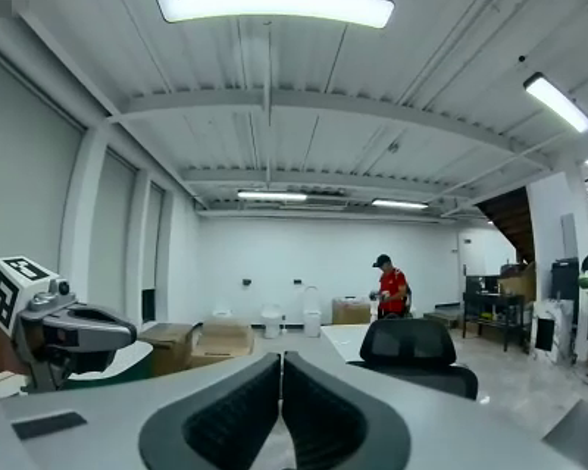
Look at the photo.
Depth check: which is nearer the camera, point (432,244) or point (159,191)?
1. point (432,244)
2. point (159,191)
2

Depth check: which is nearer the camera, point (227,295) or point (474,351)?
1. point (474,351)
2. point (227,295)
1

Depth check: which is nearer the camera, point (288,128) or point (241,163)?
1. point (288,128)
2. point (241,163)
1

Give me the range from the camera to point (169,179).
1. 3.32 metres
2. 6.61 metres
1

